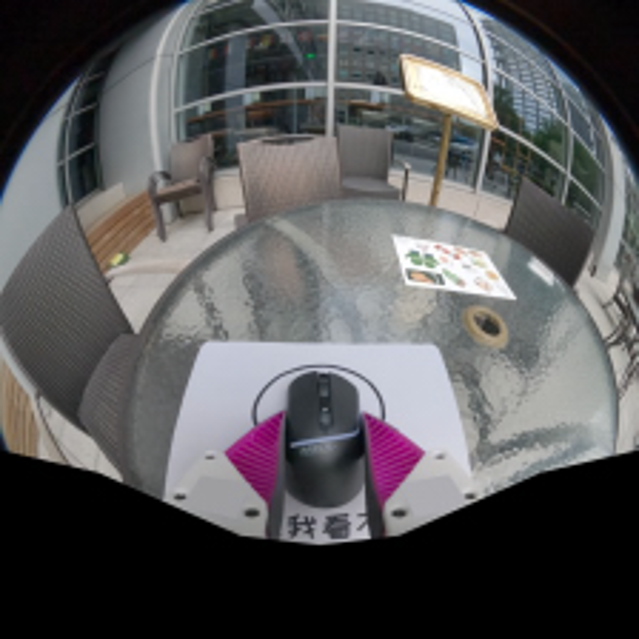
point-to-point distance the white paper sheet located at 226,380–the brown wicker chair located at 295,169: 1.110m
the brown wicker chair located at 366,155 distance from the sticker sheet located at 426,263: 2.119m
